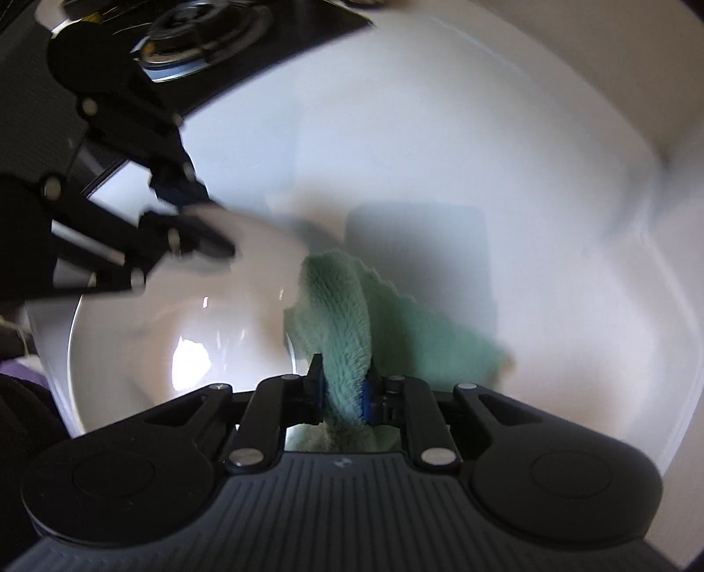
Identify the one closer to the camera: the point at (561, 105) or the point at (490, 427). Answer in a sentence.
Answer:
It looks like the point at (490, 427) is nearer.
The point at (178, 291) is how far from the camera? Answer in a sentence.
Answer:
Its depth is about 7.5 inches.
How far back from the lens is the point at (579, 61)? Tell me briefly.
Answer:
10.5 inches or so.
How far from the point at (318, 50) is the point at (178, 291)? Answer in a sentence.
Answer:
It's about 10.2 inches.
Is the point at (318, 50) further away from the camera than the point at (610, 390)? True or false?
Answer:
True
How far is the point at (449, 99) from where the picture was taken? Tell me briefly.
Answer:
Somewhere near 9.3 inches.
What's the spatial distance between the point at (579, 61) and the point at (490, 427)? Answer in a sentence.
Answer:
They're about 19.2 inches apart.
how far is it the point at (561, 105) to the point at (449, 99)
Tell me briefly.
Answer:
Roughly 5.3 inches in a straight line.
